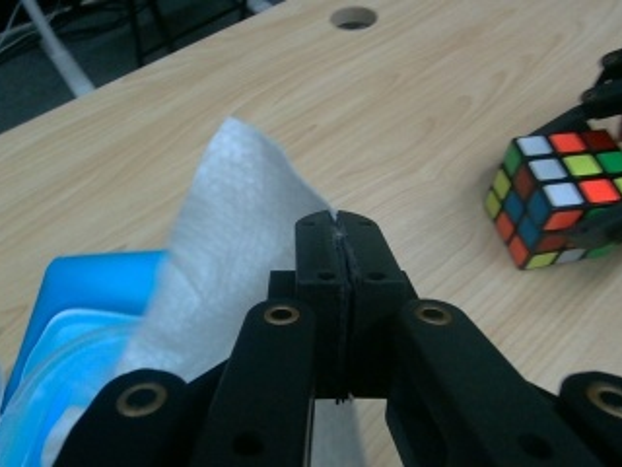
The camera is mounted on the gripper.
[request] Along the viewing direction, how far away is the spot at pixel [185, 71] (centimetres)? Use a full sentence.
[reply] In this image, the depth of the spot at pixel [185, 71] is roughly 41.0 cm.
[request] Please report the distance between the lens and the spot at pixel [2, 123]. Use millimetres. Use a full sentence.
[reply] The depth of the spot at pixel [2, 123] is 1370 mm.
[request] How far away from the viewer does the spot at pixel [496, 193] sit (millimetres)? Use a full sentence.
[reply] In this image, the depth of the spot at pixel [496, 193] is roughly 272 mm.
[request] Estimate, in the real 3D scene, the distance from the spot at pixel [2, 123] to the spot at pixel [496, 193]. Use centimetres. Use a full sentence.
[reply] The spot at pixel [496, 193] lies at a distance from the spot at pixel [2, 123] of about 163.2 cm.
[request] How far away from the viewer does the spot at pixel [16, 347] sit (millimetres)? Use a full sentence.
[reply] The spot at pixel [16, 347] appears at a camera distance of 248 mm.
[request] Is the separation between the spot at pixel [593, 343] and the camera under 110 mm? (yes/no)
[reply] no
